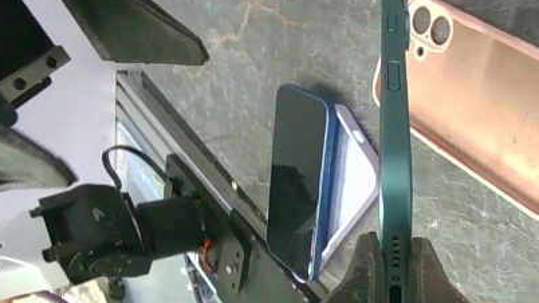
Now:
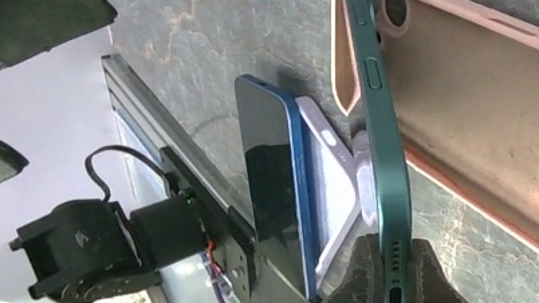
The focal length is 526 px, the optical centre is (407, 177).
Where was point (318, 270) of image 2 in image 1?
[324, 253]
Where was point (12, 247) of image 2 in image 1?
[32, 214]
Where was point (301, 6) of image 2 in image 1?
[351, 33]
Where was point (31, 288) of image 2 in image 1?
[45, 252]
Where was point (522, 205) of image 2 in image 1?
[515, 183]
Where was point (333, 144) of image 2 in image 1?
[361, 141]
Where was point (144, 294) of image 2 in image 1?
out of view
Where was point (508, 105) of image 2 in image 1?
[513, 109]
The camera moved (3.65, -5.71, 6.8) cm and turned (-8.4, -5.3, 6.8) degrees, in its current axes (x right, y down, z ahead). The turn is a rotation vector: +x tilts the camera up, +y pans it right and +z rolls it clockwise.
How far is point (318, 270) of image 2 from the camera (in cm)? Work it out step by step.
In image 1: (324, 253)
Lens distortion: small
With the camera's turn undone = (324, 253) rotated by (8.4, 5.3, -6.8) degrees = (379, 181)
Parallax in y = 181 − 270 = -89 px
Pixels from centre = 181 − 177 = 4 px
Depth = (focal length × move down − pixels from centre × move ahead) ÷ parallax = (526 × (-5.71) − 4 × 6.8) ÷ (-89) = (-3003.46 − 27.2) ÷ (-89) = -3030.66 ÷ (-89) = 34.1 cm
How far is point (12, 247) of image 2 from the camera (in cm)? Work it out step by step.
In image 1: (32, 214)
Lens distortion: too large to triangulate
Depth ≈ 42.5 cm
